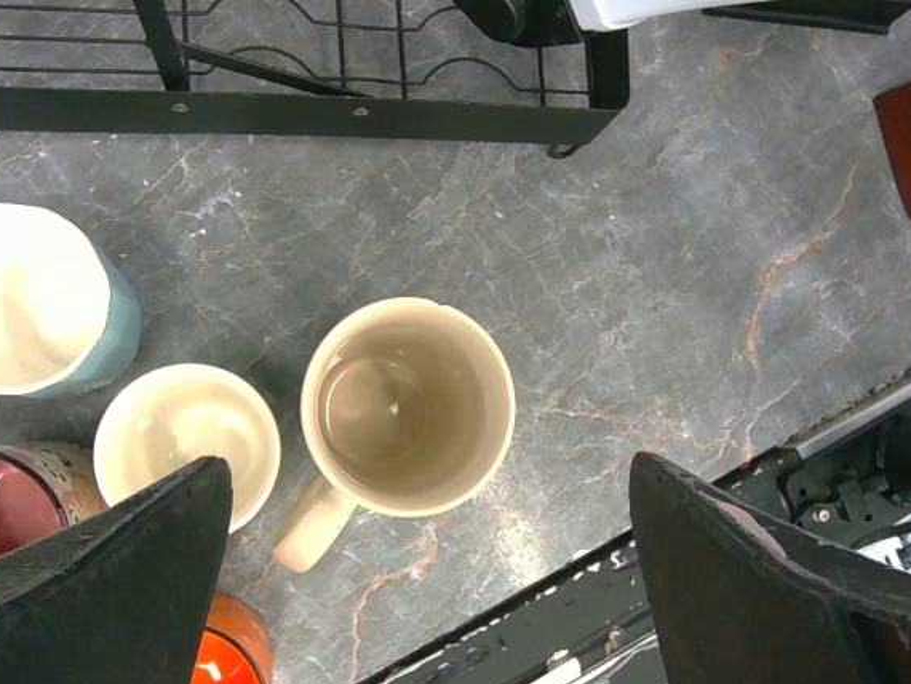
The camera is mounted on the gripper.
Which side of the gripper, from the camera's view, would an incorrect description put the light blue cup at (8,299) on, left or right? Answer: Right
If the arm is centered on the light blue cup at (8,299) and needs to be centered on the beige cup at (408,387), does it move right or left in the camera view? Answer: Right
